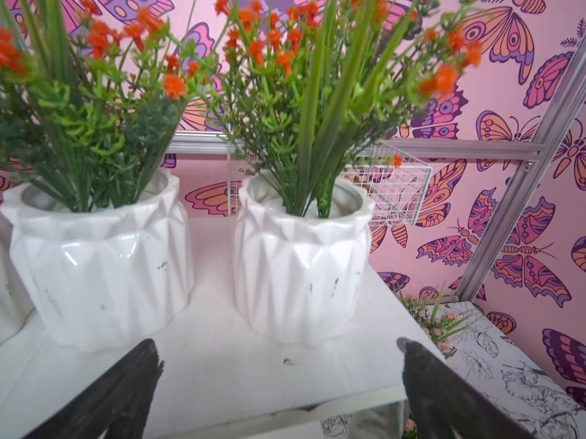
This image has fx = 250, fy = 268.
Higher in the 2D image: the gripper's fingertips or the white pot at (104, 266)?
the white pot at (104, 266)

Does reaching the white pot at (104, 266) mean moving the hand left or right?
left

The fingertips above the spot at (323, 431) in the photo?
yes

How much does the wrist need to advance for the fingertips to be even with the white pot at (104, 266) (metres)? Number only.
0.036

